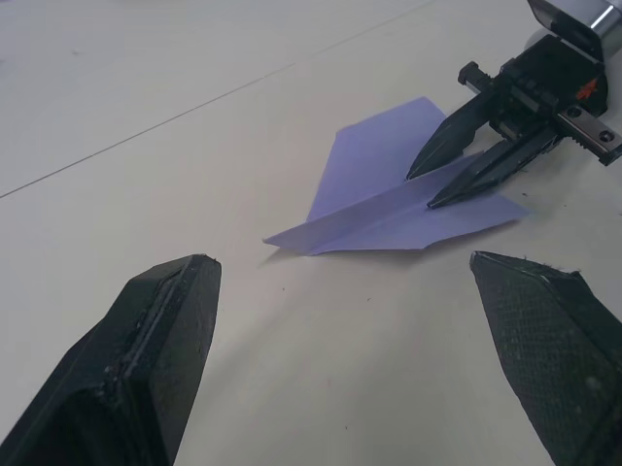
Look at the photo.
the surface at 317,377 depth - 166 millimeters
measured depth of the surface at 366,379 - 165 millimeters
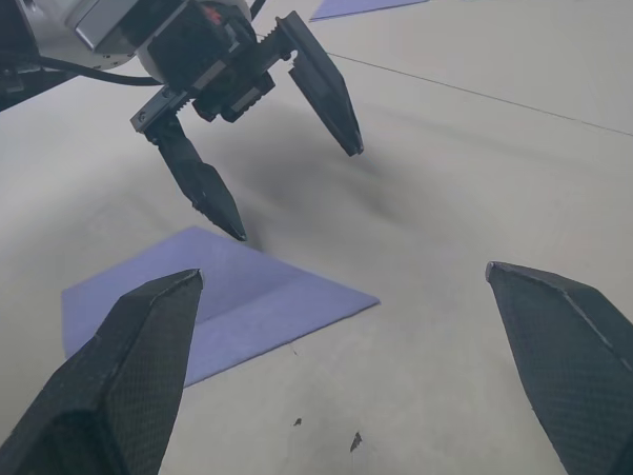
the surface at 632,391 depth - 59 millimeters
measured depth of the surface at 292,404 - 177 millimeters
